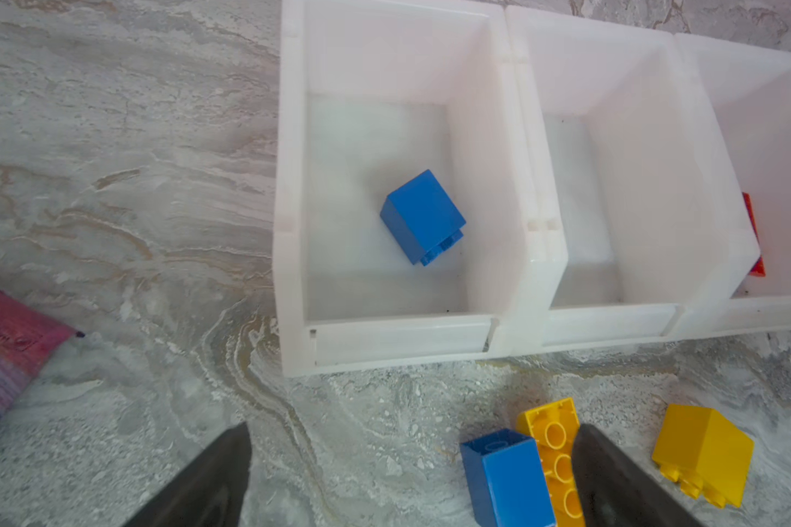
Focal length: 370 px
fingertips to the blue lego located at (423, 216), forward component along the gripper's axis only (cm)? Answer: 13.0cm
the move, not forward, that aims the claw at the blue lego located at (423, 216) (cm)? Answer: right: 0.7cm and up: 0.3cm
